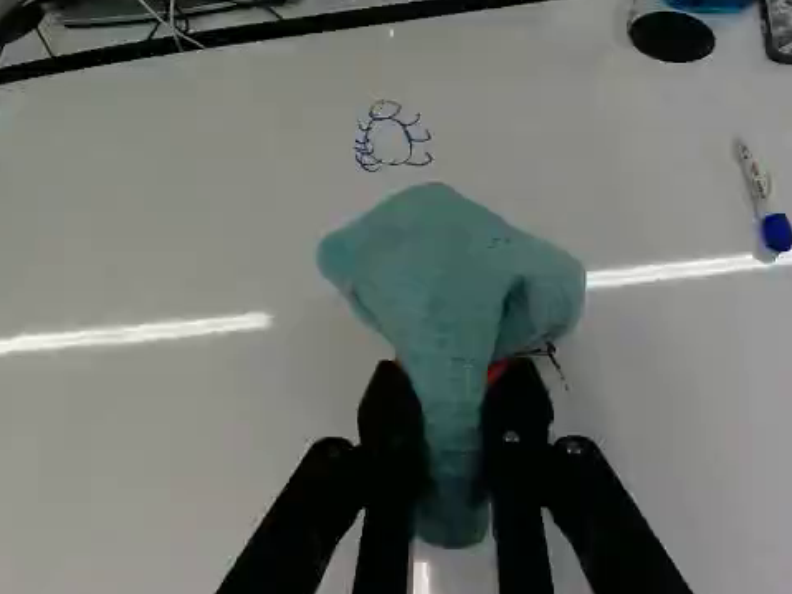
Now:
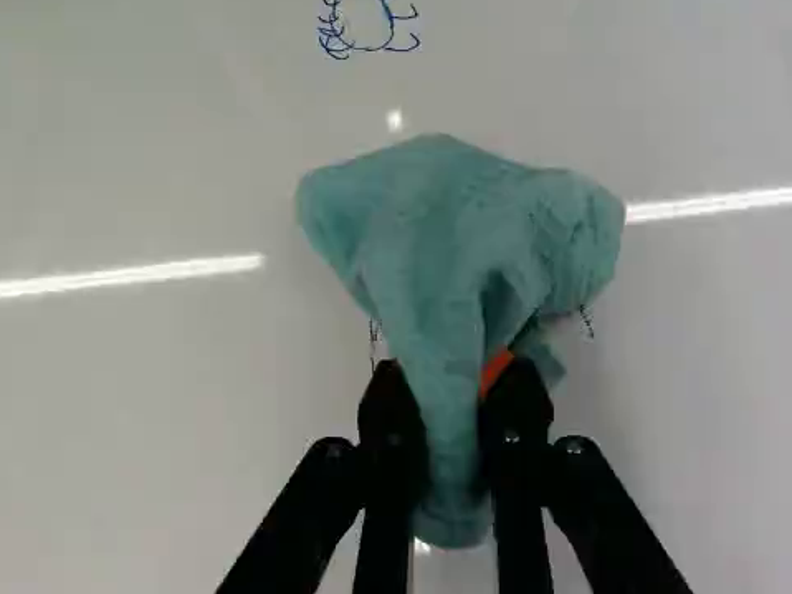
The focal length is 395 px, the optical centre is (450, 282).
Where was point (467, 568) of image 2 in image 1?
[469, 577]
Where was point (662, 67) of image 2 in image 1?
[617, 178]
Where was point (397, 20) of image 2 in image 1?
[415, 142]
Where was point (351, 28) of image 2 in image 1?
[378, 148]
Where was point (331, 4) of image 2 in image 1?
[365, 129]
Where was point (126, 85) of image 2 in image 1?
[204, 187]
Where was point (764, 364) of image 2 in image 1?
[701, 411]
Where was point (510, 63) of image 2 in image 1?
[501, 175]
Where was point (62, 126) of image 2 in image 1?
[151, 218]
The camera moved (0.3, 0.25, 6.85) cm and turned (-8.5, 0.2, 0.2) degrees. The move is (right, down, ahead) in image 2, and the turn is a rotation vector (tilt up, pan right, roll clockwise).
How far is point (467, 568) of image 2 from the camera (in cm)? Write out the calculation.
Match in image 1: (469, 577)
Lens distortion: small
Without the rotation = (469, 577) rotated by (8.5, -0.2, -0.2) degrees = (467, 494)
Parallax in y = 494 − 568 = -74 px
Pixels from centre = 494 − 282 = 212 px
Depth = (focal length × move down − pixels from centre × move ahead) ÷ parallax = (395 × 0.25 − 212 × 6.85) ÷ (-74) = (98.75 − 1452.2) ÷ (-74) = -1353.45 ÷ (-74) = 18.3 cm
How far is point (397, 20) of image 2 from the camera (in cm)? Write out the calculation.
Match in image 1: (415, 142)
Lens distortion: small
Without the rotation = (415, 142) rotated by (8.5, -0.2, -0.2) degrees = (411, 72)
Parallax in y = 72 − 20 = 52 px
Pixels from centre = 72 − 282 = -210 px
Depth = (focal length × move down − pixels from centre × move ahead) ÷ parallax = (395 × 0.25 − (-210) × 6.85) ÷ 52 = (98.75 − (-1438.5)) ÷ 52 = 1537.25 ÷ 52 = 29.6 cm
